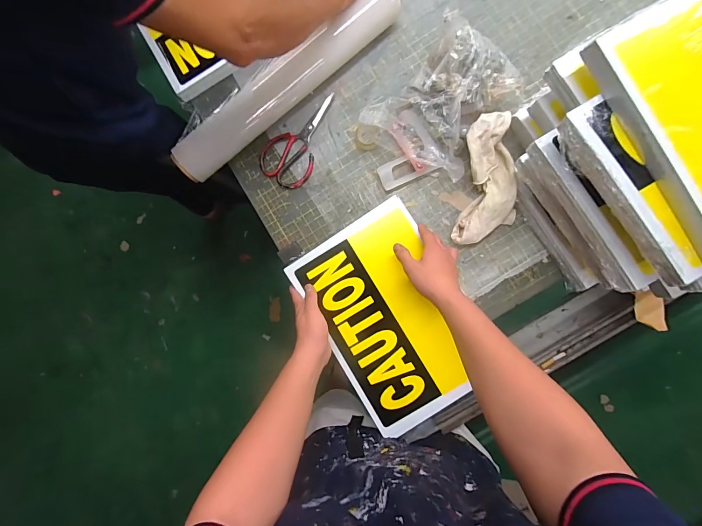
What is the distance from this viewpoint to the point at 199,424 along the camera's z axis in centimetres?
142.4

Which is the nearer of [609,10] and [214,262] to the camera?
[609,10]

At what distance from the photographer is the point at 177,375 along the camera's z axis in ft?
4.846

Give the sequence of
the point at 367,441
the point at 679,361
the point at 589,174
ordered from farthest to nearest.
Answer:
the point at 679,361 → the point at 367,441 → the point at 589,174

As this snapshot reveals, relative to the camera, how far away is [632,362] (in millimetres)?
1388

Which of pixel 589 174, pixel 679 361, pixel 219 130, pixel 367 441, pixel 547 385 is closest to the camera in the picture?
pixel 547 385

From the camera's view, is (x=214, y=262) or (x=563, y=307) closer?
(x=563, y=307)

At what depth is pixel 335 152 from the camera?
0.695 metres

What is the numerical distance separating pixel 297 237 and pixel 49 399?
1.733 m

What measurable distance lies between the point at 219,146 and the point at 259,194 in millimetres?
117

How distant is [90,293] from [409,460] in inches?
66.02

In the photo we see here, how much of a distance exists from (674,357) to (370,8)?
5.387ft

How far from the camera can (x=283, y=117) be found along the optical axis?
70.1cm

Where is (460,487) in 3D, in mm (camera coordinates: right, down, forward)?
(129, 265, 408)

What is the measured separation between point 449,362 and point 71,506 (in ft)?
5.709

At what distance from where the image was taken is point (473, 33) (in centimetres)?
58.1

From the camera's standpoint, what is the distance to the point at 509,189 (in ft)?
2.005

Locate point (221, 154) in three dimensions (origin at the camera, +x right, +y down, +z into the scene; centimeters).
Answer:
(-25.6, -21.4, 68.4)

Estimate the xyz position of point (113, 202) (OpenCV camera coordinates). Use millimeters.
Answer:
(-1051, -270, 1535)

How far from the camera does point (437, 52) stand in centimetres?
59.6

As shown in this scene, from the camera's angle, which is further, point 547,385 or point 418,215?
point 418,215

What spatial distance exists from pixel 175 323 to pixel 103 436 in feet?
1.810

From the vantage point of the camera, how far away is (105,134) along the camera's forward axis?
673 millimetres
